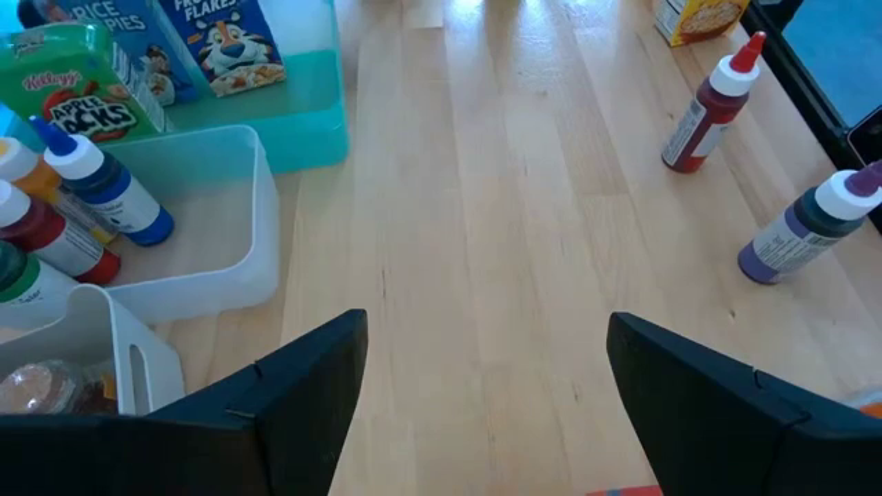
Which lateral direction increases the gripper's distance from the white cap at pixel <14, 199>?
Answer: right
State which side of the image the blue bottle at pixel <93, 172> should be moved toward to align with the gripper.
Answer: right
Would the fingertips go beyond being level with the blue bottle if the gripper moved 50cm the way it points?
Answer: yes
